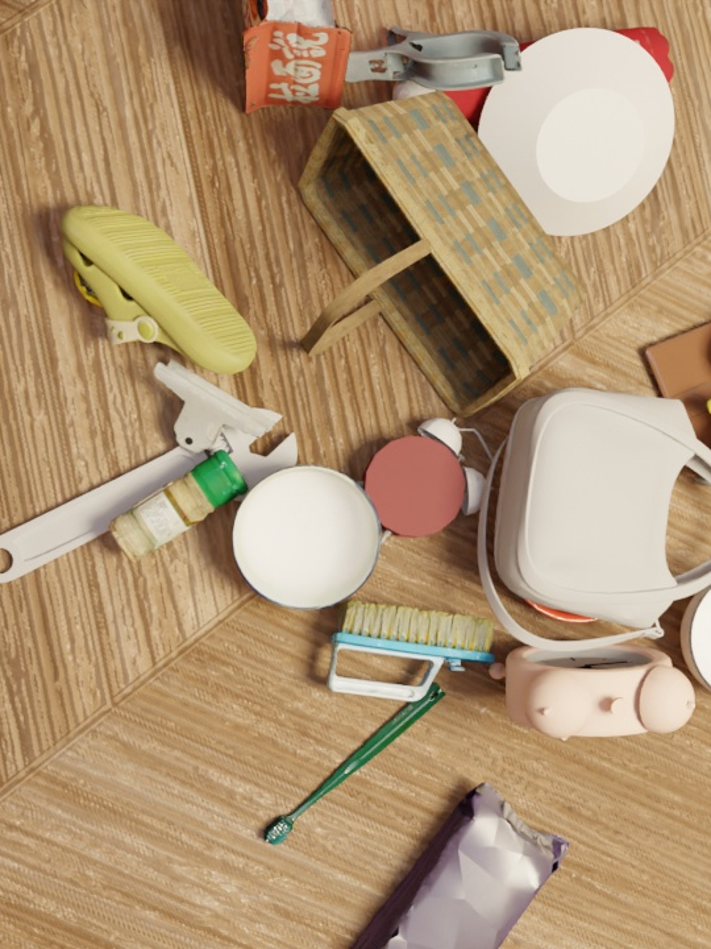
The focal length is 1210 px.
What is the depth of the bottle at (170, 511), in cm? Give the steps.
Edges: (117, 545), (237, 467)
True span across the view ~ 11.4 cm
Apparent span = sqrt((237 - 117)**2 + (545 - 467)**2) = 143 px
Depth = focal length * true span / apparent span = 1210 * 11.4 / 143 = 96.5 cm
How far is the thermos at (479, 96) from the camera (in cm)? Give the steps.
Edges: (391, 98), (664, 35)
True span across the view ~ 24.1 cm
Apparent span = sqrt((664 - 391)**2 + (98 - 35)**2) = 280 px
Depth = focal length * true span / apparent span = 1210 * 24.1 / 280 = 104.1 cm
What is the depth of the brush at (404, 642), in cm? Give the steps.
Edges: (331, 637), (494, 660)
True span across the view ~ 13.5 cm
Apparent span = sqrt((494 - 331)**2 + (660 - 637)**2) = 165 px
Depth = focal length * true span / apparent span = 1210 * 13.5 / 165 = 99.0 cm
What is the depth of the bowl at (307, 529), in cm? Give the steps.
Edges: (231, 535), (383, 535)
True span across the view ~ 12.3 cm
Apparent span = 383 - 231 = 152 px
Depth = focal length * true span / apparent span = 1210 * 12.3 / 152 = 97.9 cm
